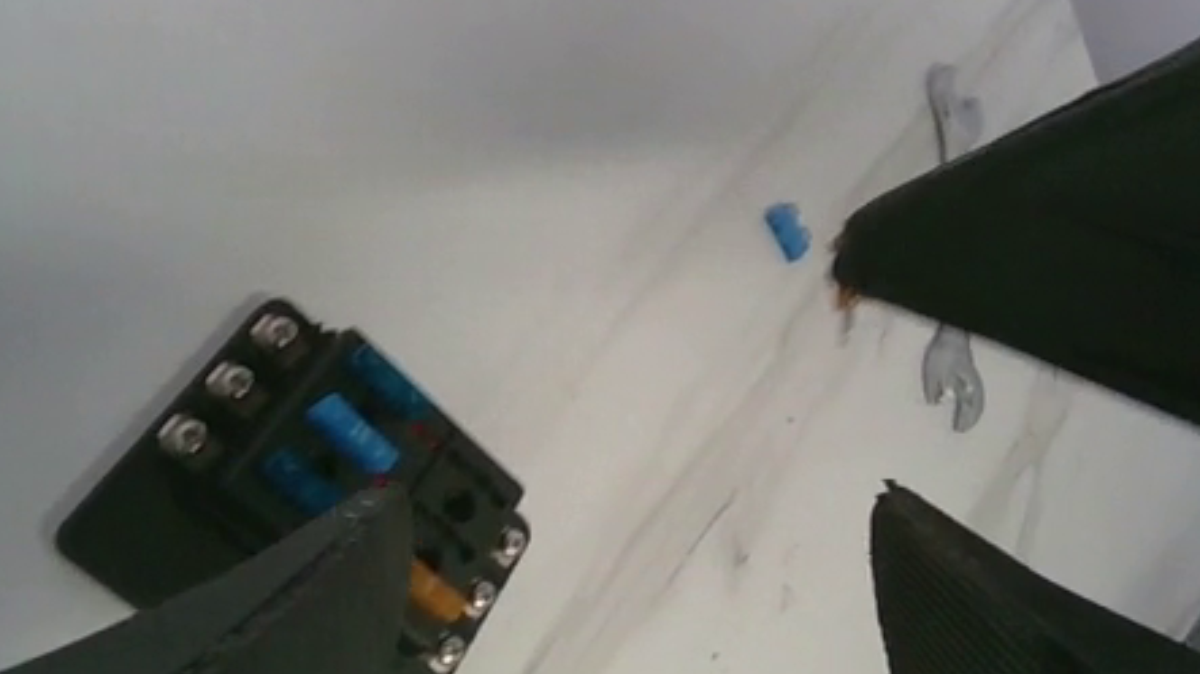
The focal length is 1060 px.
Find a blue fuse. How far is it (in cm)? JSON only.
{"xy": [334, 418], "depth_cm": 20.0}
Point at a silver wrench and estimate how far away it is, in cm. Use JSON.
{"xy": [949, 369], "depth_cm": 40.3}
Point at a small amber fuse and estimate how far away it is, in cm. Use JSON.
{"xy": [437, 599], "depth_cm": 20.6}
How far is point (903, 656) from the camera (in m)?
0.132
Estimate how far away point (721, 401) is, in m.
0.317
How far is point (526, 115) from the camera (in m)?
0.290
